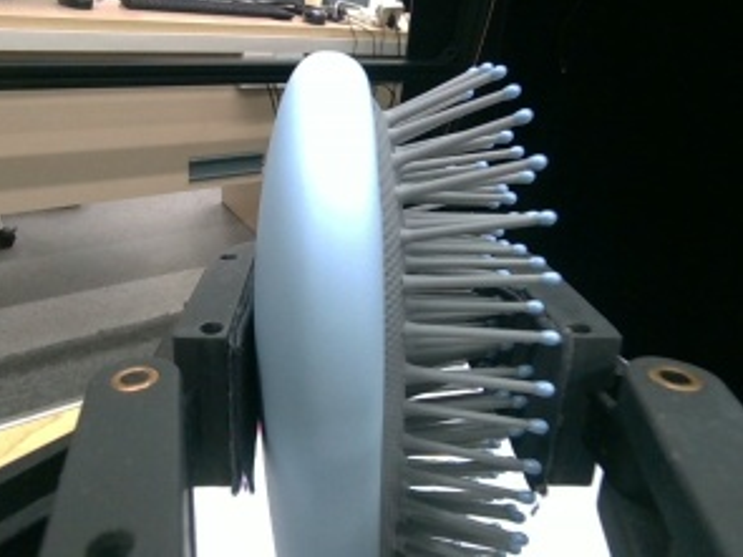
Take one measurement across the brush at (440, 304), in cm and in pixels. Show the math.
True size ≈ 4.6 cm
Opposite edges: (255, 304), (542, 304)
Size in the image = 542 - 255 = 287 px
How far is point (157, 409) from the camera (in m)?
0.07
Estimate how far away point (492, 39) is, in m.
1.24
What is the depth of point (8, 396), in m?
1.17
